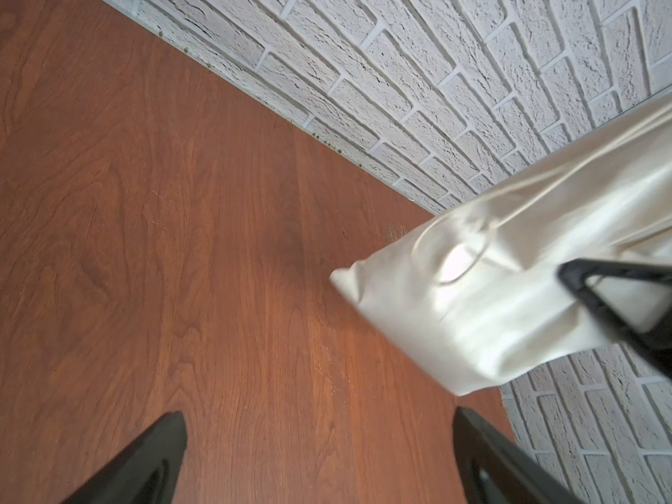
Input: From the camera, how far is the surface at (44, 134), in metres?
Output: 0.260 meters
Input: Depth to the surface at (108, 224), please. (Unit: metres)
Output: 0.266 meters
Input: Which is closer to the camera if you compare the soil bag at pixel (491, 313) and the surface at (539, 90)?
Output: The soil bag at pixel (491, 313)
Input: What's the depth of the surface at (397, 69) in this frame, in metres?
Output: 0.550 meters
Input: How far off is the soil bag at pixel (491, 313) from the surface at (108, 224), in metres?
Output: 0.356 meters
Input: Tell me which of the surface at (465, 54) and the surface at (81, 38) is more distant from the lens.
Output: The surface at (465, 54)
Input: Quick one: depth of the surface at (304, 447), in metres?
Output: 0.311 meters
